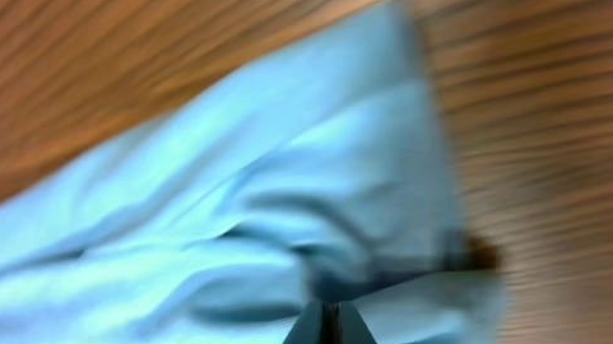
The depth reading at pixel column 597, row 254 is 13.6 cm.
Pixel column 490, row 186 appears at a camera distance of 13.9 cm.
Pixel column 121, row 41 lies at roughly 16.6 cm from the camera.
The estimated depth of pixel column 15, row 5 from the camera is 17.6 cm.
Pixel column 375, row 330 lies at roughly 16.6 cm from the camera.
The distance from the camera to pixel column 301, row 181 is 16.1 cm.
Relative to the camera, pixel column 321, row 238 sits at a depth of 16.9 cm.
